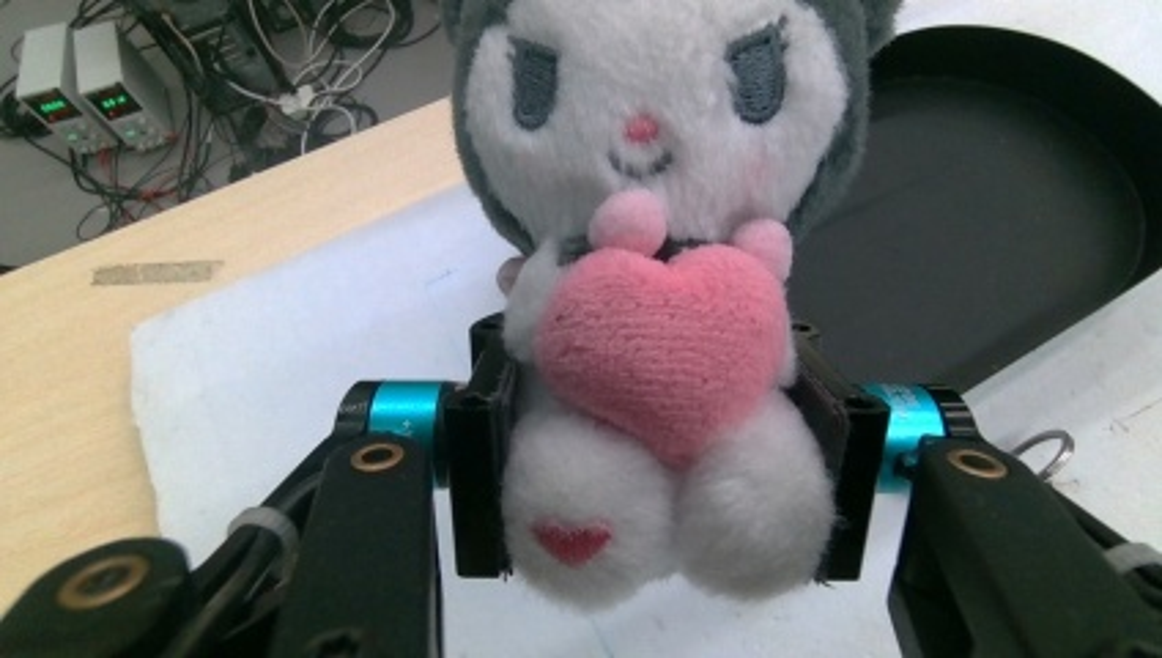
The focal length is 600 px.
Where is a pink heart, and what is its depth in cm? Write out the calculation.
Location: (659, 344)
Opposite edges: (570, 271), (762, 394)
Size in pixels = √((762 − 570)² + (394 − 271)²) = 228 px
Actual size ≈ 2.2 cm
Depth = focal length × actual size / size in pixels = 600 × 2.2 / 228 = 5.8 cm
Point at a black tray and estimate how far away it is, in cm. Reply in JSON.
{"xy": [990, 234], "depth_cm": 26.6}
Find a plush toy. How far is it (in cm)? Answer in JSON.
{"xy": [664, 116], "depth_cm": 6.1}
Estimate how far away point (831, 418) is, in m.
0.075
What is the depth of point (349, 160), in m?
0.335
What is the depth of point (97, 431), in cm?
26.1
